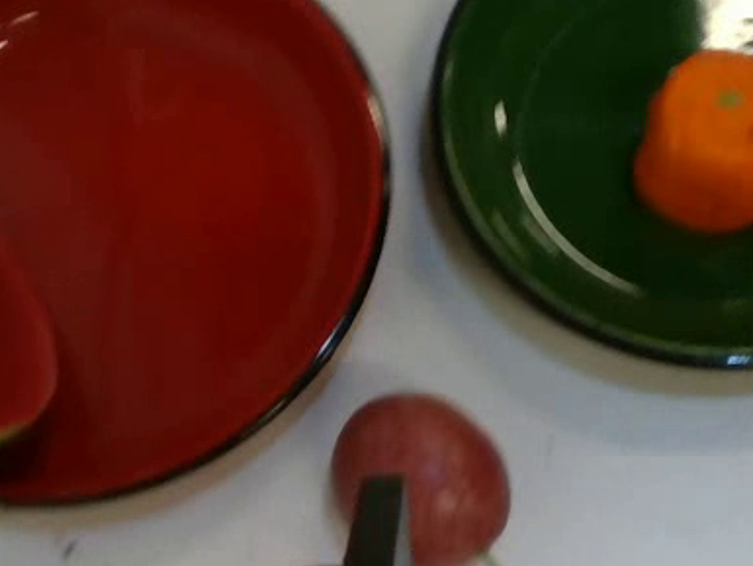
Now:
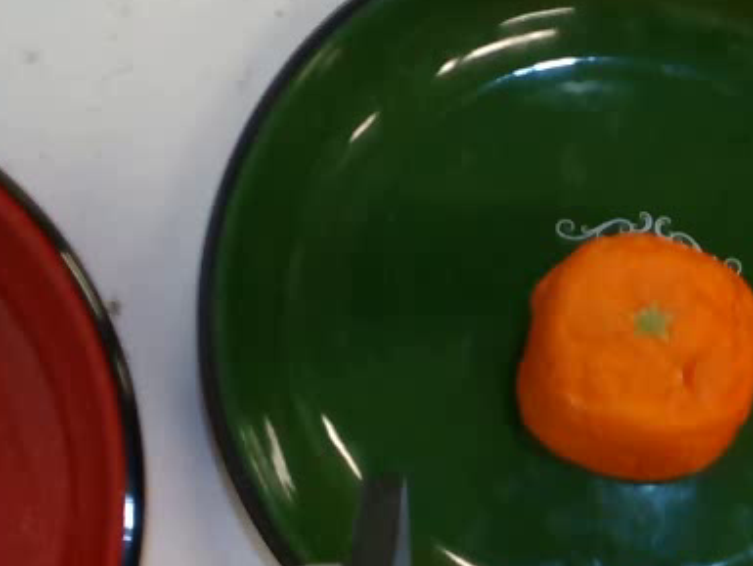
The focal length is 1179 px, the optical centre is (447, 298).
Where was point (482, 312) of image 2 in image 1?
[614, 116]
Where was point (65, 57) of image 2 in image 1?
out of view
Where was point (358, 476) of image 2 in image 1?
[524, 208]
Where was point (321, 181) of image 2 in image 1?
[513, 25]
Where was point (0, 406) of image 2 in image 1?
[295, 148]
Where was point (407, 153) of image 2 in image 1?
[572, 14]
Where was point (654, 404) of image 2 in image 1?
[726, 147]
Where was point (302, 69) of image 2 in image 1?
out of view
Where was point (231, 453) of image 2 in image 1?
[448, 172]
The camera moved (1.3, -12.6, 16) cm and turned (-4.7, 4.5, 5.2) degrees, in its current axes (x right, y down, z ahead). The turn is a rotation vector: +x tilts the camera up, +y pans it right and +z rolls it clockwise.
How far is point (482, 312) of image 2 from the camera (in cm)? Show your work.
Match in image 1: (614, 116)
Lens distortion: small
Without the rotation = (614, 116) rotated by (4.7, -4.5, -5.2) degrees = (501, 7)
Shift in y = 7 − 312 = -305 px
Pixels from centre = 7 − 298 = -291 px
Depth = (focal length × move down − pixels from centre × move ahead) / shift = (1179 × (-12.6) − (-291) × 16) / (-305) = (-14855.4 − (-4656)) / (-305) = -10199.4 / (-305) = 33.4 cm
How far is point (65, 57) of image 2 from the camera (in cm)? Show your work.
Match in image 1: out of view, so can't triangulate
Depth by eye ≈ 36.5 cm
